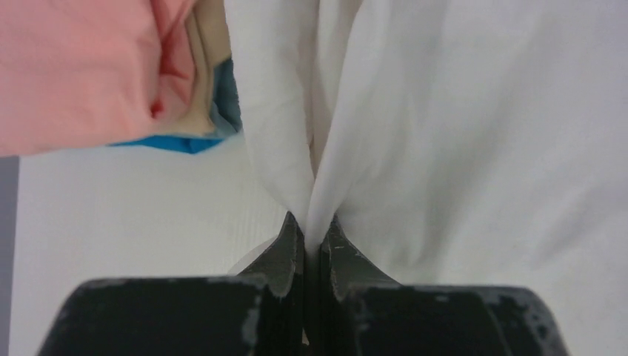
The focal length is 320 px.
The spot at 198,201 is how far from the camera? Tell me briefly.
About 270 millimetres from the camera.
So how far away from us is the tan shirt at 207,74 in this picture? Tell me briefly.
Its depth is about 204 millimetres.
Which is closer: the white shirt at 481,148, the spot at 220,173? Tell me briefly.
Closer: the white shirt at 481,148
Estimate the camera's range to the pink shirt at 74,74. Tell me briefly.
Close to 190 millimetres.
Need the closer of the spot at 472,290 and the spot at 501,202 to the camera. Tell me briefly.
The spot at 472,290 is nearer the lens.
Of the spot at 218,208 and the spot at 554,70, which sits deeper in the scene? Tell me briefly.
The spot at 218,208, I'd say.
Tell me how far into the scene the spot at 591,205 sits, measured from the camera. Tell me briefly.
Around 171 millimetres.
